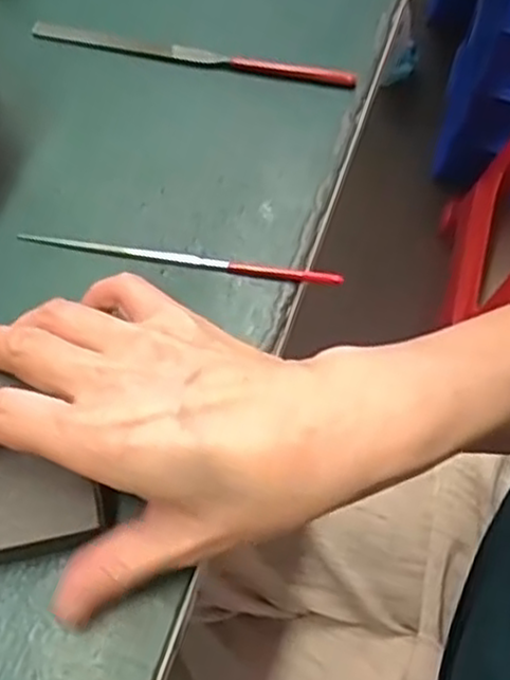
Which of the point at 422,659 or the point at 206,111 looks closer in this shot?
the point at 206,111

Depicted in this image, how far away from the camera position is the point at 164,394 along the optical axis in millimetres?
239

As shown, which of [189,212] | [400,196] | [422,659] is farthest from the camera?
[400,196]

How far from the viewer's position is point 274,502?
9.26 inches

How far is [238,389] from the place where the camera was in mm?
242

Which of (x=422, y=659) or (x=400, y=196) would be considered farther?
(x=400, y=196)

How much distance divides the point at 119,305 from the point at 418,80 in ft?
3.731

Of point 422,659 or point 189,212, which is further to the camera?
point 422,659

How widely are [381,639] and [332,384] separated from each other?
282 mm

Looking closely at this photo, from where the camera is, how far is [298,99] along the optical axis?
363 mm

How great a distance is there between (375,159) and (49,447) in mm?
969

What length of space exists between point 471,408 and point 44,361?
0.458 feet

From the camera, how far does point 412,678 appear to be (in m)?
0.437

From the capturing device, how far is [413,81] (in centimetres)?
129.1

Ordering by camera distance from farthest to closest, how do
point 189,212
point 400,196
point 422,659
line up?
point 400,196 > point 422,659 > point 189,212

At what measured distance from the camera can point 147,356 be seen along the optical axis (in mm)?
248

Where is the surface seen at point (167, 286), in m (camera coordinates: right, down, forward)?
(-0.037, -0.022, 0.325)

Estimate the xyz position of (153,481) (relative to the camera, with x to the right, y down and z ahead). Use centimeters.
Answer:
(-3.1, 4.2, 23.3)

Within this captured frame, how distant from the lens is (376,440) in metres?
0.243

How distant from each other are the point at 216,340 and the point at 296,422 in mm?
42

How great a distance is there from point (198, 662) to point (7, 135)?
0.329m

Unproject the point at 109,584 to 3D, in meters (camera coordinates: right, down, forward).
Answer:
(-0.048, 0.080, 0.252)

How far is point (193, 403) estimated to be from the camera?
23.8cm
